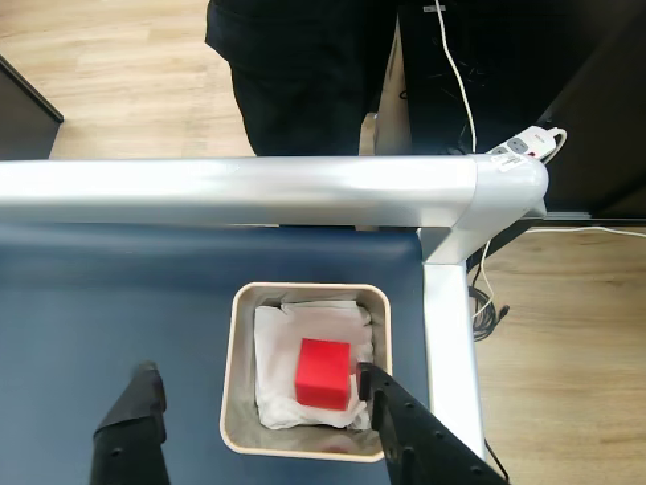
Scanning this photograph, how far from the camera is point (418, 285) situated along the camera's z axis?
23.8cm

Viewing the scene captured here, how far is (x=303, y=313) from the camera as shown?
18.3 cm

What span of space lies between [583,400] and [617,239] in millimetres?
505

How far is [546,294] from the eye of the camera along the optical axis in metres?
0.999

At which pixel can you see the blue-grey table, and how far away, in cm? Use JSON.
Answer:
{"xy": [19, 351], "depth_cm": 22.2}

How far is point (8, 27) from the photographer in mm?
1544

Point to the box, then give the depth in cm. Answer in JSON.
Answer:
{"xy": [236, 377], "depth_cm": 15.1}

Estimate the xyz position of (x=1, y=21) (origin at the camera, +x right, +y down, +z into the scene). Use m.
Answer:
(-1.590, -1.093, 1.560)

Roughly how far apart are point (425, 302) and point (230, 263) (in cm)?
14.6

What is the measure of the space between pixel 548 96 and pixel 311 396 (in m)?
0.709

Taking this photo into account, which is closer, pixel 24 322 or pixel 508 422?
pixel 24 322

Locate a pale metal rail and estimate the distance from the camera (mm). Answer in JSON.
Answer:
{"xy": [178, 191], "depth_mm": 162}

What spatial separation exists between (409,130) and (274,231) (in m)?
0.500

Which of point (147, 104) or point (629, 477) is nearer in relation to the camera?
point (629, 477)

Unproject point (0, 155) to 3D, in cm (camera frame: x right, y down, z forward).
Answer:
(-106.6, -28.7, 102.0)

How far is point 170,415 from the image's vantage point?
206mm

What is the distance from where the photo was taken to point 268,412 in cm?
16.0

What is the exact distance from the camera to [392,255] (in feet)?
0.808

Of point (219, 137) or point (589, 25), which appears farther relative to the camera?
point (219, 137)

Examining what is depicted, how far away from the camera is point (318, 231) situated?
0.835ft

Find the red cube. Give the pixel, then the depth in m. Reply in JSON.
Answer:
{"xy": [324, 371], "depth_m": 0.158}
